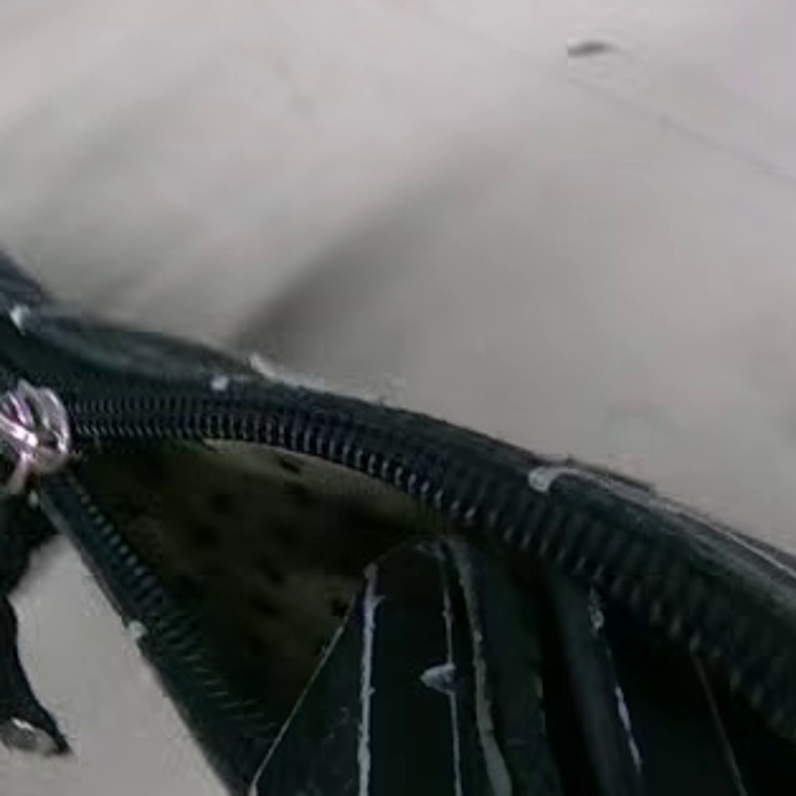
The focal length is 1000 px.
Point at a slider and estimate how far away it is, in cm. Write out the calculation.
Pixel: (31, 434)
Opposite edges: (8, 393), (48, 475)
Apparent size = √((48 - 8)² + (475 - 393)²) = 91 px
True size ≈ 1.0 cm
Depth = focal length · true size / apparent size = 1000 · 1.0 / 91 = 11.0 cm
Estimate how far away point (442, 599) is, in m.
0.075
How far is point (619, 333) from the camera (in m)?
0.252
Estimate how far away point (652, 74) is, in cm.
30.1
